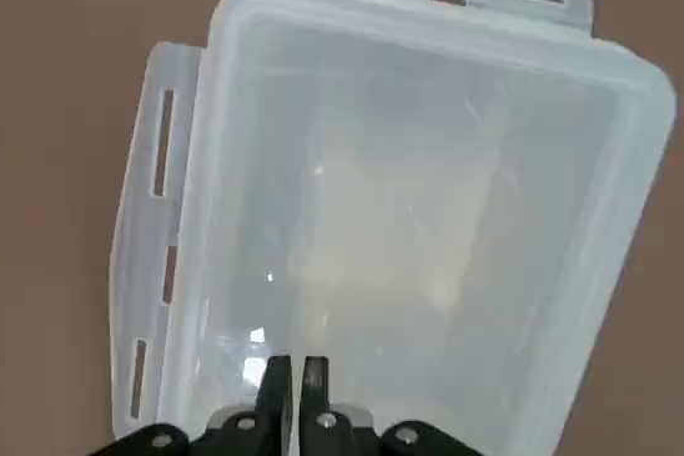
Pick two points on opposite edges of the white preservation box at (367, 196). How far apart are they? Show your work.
True size ~ 26.0 cm
Opposite edges: (128, 170), (635, 227)
Apparent size = sqrt((635 - 128)**2 + (227 - 170)**2) = 510 px
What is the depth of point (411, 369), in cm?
30.8
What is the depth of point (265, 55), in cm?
21.5
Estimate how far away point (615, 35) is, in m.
0.259
